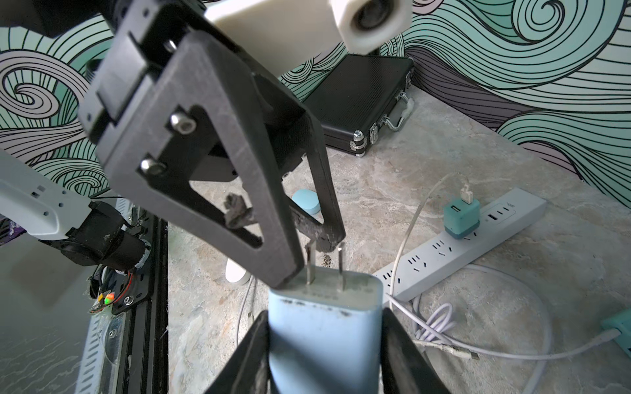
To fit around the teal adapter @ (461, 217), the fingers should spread 49 mm.
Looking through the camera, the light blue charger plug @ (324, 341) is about 76 mm away.
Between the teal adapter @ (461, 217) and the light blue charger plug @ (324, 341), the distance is 290 mm.
